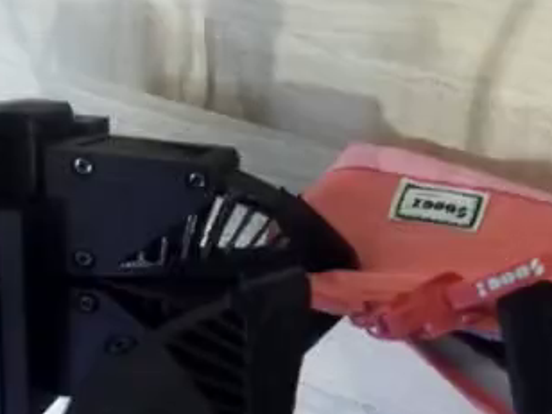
Looking through the camera, the point at (502, 112) is about 27.6cm away.
From where the picture was taken, the point at (237, 34) is about 33.3cm away.
The point at (221, 181) is at a depth of 21.5cm.
